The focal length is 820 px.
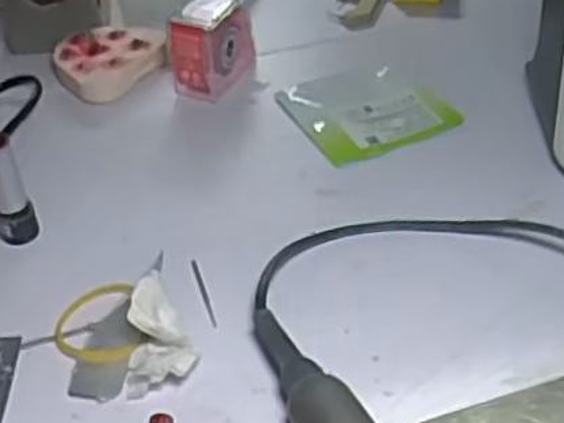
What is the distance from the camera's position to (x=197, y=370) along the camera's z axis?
0.359 m

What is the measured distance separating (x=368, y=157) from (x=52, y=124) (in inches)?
7.25

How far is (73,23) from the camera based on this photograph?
21.12 inches

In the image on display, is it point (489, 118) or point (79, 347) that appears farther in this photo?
point (489, 118)

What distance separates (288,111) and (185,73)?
0.217 ft

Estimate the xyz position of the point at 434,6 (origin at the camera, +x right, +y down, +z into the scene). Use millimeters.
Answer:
(111, -149, 593)

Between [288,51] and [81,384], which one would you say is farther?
[288,51]

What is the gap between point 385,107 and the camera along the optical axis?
0.499m

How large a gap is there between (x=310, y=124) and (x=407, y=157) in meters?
0.064

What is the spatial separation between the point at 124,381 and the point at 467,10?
0.377 metres

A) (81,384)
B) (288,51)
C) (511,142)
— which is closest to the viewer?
(81,384)

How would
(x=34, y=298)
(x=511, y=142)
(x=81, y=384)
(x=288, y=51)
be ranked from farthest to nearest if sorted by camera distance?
(x=288, y=51)
(x=511, y=142)
(x=34, y=298)
(x=81, y=384)

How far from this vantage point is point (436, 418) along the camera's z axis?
13.23 inches

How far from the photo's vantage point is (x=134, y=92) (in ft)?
1.695

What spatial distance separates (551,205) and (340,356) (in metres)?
0.151

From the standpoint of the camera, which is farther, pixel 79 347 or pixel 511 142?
pixel 511 142

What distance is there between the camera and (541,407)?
1.112 feet

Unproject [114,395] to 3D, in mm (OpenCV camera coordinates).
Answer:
(-70, 77, 352)

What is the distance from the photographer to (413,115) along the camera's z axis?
19.37 inches

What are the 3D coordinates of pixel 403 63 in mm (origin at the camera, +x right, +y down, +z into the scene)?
(79, -97, 535)

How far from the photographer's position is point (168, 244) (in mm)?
420

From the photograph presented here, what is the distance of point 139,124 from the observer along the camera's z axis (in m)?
0.492

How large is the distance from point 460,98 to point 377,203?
0.109 m
